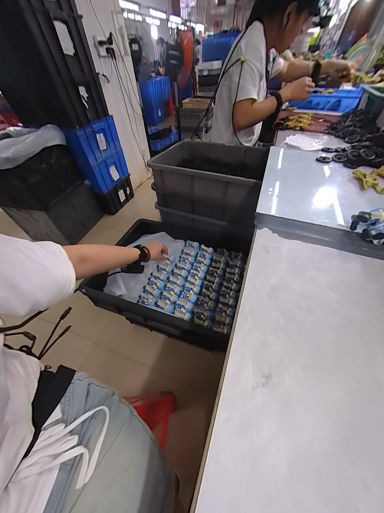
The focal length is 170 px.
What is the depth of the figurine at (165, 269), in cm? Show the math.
Endpoints: (156, 266), (172, 269)
Real span ~ 6.4 cm
Span in the image = sqrt((172 - 156)**2 + (269 - 266)**2) = 16 px
Depth = focal length * real span / span in the image = 170 * 6.4 / 16 = 68.0 cm
